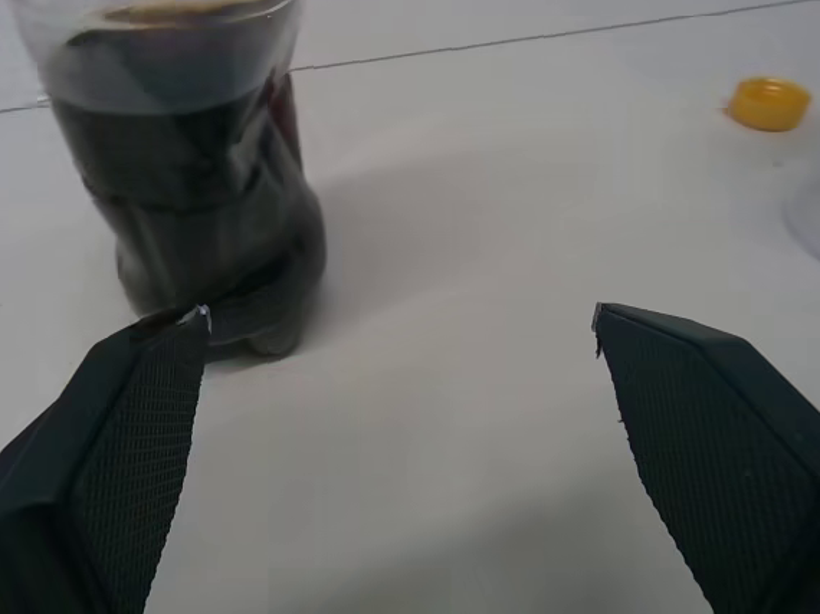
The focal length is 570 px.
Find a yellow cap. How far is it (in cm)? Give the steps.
Pixel: (770, 104)
Endpoints: (760, 130), (777, 78)
Span in the image = √((777 − 760)² + (130 − 78)²) = 55 px
Physical span ≈ 2.8 cm
Depth = focal length × physical span / span in the image = 570 × 2.8 / 55 = 29.0 cm
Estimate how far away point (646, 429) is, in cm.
8.5
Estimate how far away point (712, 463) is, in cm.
7.1
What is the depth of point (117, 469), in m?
0.065
